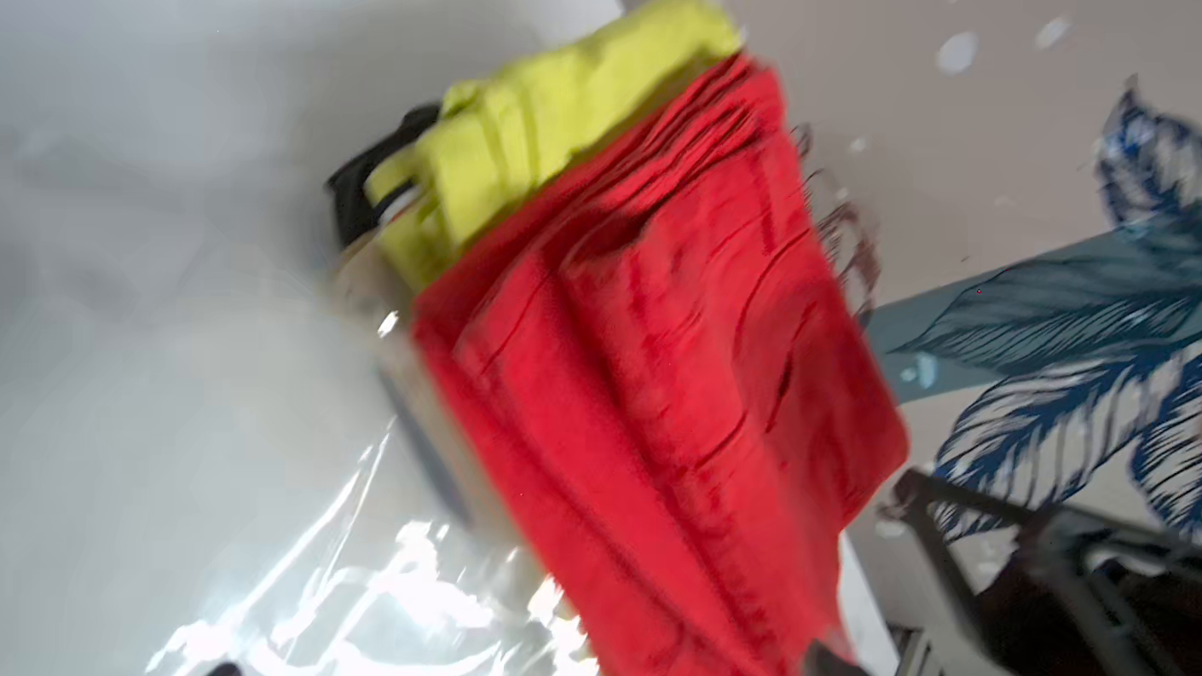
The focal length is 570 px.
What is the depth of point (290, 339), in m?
0.268
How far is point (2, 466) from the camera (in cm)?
19.7
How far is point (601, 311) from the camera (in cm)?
18.6
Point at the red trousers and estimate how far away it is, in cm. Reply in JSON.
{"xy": [653, 369], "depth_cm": 18.6}
